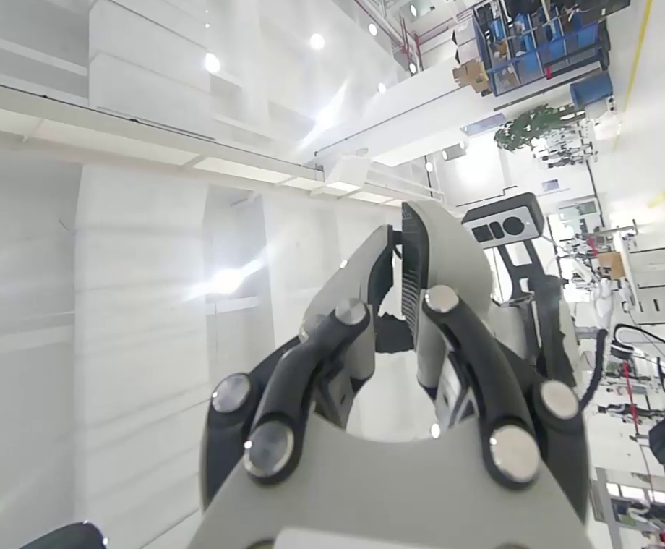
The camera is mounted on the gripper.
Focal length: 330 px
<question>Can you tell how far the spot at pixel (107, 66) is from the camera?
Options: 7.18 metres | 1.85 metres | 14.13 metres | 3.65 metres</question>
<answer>3.65 metres</answer>
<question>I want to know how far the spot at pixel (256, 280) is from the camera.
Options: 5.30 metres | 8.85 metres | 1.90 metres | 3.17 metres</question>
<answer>5.30 metres</answer>
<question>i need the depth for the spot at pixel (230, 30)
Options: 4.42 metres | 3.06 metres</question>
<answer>4.42 metres</answer>
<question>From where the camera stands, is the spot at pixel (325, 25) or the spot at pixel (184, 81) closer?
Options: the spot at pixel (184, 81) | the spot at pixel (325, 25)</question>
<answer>the spot at pixel (184, 81)</answer>
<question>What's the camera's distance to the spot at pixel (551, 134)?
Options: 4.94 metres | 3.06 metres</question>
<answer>4.94 metres</answer>
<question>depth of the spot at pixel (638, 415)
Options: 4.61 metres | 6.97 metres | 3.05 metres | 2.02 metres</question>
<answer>4.61 metres</answer>
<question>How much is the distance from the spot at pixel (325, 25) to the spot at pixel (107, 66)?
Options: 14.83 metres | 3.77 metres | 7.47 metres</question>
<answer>3.77 metres</answer>
